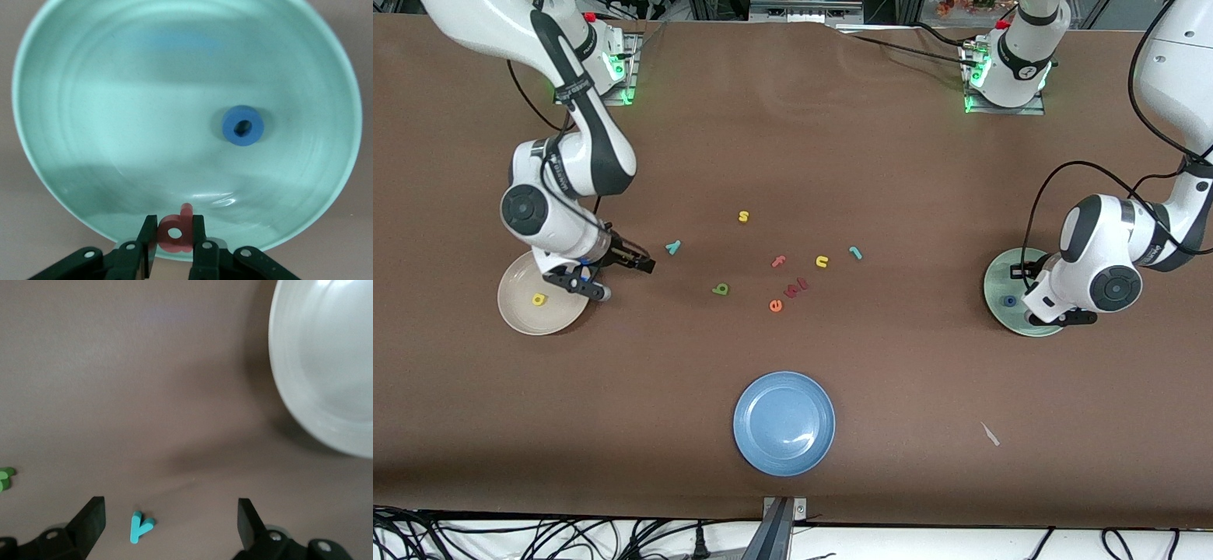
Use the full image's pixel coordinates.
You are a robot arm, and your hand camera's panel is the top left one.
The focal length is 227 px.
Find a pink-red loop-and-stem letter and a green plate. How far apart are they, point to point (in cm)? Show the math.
Pink-red loop-and-stem letter: at (184, 214), depth ≈ 14.4 cm
Green plate: at (117, 116), depth ≈ 14.5 cm
Offset in the image plane ≈ 7.6 cm
Depth offset = 14.5 − 14.4 = 0.1 cm
Distance = √(offset in the image plane² + depth offset²) = √(7.6² + 0.1²) = 7.6 cm
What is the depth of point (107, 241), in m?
0.225
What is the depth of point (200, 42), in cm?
11.7
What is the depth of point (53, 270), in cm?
9.7
